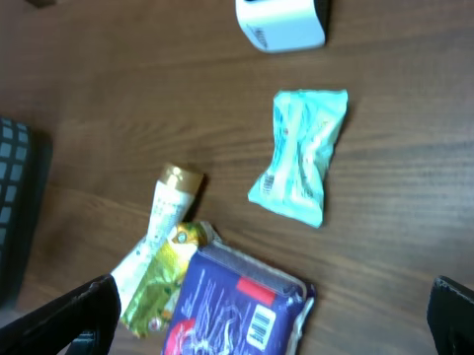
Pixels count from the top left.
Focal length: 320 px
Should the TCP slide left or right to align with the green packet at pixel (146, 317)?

Left.

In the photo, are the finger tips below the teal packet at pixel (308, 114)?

Yes.

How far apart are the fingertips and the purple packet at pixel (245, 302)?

20.4 cm.

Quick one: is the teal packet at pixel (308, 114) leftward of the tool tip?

No.

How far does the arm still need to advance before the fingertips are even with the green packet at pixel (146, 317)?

17.7 cm.

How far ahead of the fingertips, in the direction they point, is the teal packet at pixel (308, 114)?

23.6 cm.

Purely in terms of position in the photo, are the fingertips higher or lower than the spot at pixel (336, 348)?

Higher.

